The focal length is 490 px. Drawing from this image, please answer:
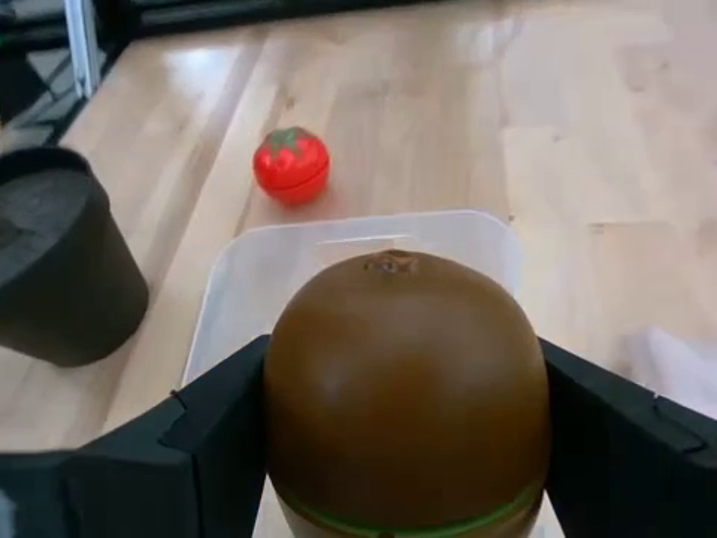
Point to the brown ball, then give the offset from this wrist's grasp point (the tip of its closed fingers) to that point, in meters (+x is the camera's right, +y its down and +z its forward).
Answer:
(402,392), offset (-0.002, -0.001, -0.040)

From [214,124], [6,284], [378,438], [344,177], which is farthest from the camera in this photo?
[214,124]

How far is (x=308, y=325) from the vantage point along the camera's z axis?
0.078m

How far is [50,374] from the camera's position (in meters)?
0.307

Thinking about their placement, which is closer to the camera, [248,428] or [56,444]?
[248,428]

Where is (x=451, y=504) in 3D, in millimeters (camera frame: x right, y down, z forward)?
(13, 34, 69)

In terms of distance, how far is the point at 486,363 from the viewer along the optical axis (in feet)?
0.235

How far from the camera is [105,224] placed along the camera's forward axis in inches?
10.55

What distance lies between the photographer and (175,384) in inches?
11.28

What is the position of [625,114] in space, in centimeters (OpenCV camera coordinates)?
(19.7, -11.4, 35.8)

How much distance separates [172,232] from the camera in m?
0.367

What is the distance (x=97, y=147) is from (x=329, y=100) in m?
0.227

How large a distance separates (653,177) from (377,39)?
0.294m

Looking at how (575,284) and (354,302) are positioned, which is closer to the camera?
(354,302)

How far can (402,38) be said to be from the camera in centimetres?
47.6

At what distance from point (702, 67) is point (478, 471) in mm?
431

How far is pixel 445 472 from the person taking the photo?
2.68 inches

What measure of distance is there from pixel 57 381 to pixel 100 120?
0.296 m
